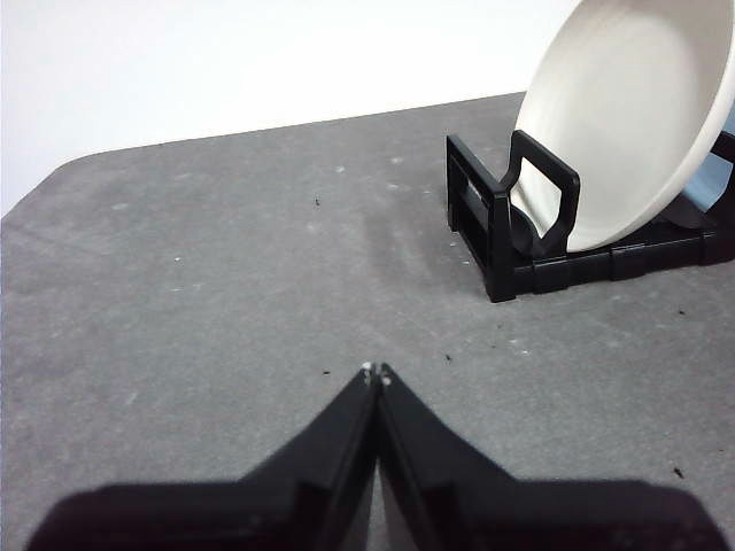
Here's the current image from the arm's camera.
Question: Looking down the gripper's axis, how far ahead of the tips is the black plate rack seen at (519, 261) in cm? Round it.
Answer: 22 cm

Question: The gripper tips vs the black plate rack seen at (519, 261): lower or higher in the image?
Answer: Lower

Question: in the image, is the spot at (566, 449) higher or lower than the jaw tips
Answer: Lower

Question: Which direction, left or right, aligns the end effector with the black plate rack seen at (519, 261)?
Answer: Right

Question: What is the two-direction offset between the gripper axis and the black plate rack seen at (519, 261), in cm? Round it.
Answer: Right: 10 cm, then down: 4 cm

